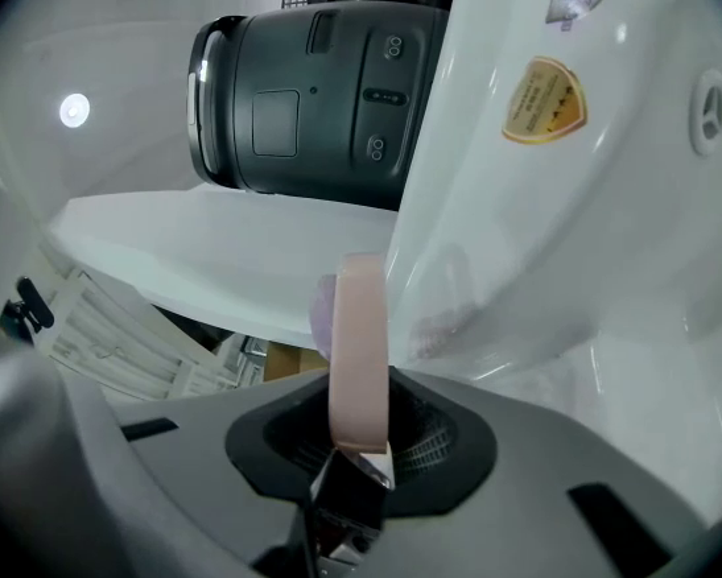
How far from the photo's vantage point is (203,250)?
12.30 inches

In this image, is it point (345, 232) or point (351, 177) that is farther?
point (351, 177)

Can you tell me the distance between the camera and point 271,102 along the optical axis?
32.8cm

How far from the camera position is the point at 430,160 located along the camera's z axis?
0.111 metres

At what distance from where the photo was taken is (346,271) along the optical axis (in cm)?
10.2

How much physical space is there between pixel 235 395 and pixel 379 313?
73mm

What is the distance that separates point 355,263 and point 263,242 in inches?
11.91

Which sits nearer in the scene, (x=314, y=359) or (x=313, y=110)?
(x=313, y=110)

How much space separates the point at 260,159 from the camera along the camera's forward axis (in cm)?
42.6

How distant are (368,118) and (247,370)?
3690mm

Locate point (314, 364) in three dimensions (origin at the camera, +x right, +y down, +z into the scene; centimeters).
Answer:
(-31.8, 52.5, 132.4)

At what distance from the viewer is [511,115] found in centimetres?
5.3

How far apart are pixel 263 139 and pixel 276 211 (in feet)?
0.688

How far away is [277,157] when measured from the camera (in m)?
0.421

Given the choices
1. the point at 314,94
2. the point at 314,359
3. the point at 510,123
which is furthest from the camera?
the point at 314,359

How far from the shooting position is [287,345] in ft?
4.406

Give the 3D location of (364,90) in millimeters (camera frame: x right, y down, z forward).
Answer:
(5, -415, 304)

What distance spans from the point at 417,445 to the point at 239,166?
0.659 m

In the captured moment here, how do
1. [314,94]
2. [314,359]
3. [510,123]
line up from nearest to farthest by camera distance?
[510,123] < [314,94] < [314,359]

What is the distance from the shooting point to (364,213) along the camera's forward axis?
422 mm

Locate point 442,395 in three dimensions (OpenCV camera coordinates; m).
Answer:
(0.034, 0.045, 0.075)

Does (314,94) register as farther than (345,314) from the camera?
Yes

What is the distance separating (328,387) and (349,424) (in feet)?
0.062
